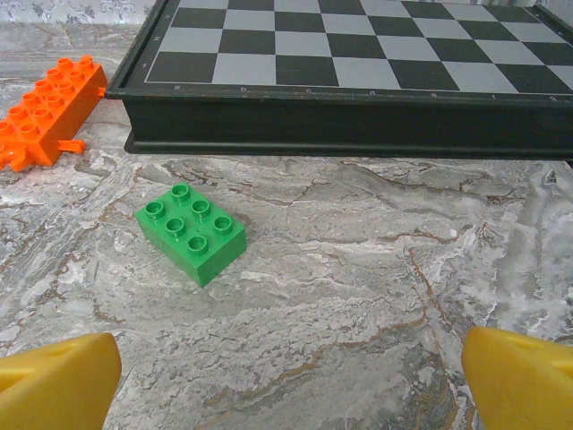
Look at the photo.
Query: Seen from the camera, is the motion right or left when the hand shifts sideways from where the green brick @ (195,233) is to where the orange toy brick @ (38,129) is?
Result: Left
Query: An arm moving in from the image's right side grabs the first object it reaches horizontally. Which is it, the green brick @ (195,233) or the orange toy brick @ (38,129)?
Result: The green brick
